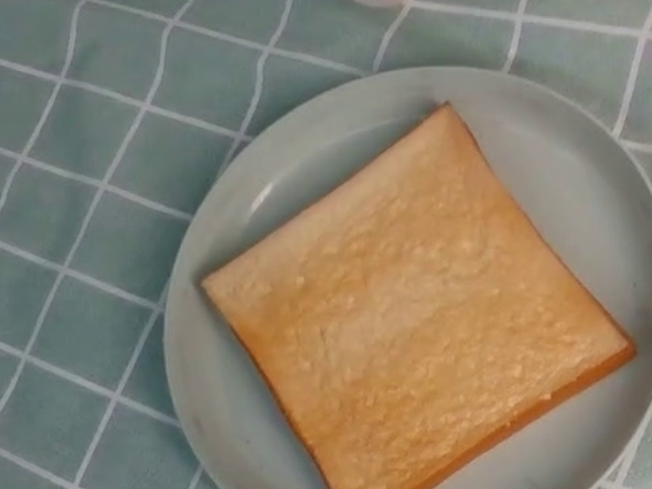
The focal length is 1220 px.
is the slice at column 422, row 327 over 22 centimeters wide
Write 1 for yes and 0 for no.
0
